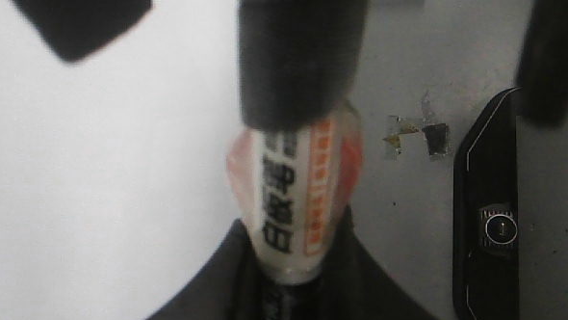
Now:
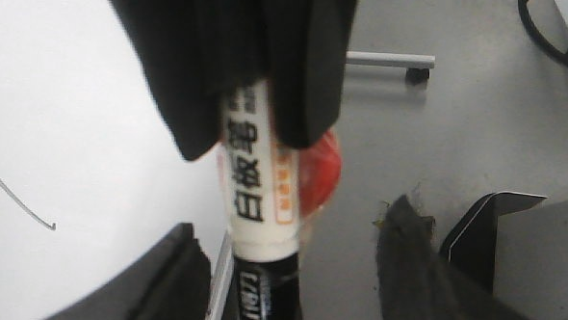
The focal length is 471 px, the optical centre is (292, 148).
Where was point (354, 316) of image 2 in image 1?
[377, 233]
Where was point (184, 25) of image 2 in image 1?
moved
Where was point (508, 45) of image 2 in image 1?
out of view
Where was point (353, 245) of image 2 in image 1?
[367, 164]
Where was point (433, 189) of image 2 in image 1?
[443, 94]
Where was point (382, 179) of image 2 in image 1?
[388, 92]
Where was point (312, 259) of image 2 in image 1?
hidden
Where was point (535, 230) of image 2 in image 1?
[561, 128]
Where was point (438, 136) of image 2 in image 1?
[442, 36]
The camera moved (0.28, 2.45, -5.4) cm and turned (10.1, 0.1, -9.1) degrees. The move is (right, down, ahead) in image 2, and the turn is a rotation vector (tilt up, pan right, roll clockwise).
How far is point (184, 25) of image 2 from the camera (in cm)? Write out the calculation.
Same point in image 1: it moved, so can't triangulate
Depth by eye ≈ 7.3 cm
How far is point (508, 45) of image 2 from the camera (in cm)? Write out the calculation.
Same point in image 1: out of view, so can't triangulate
Depth by eye ≈ 120.7 cm
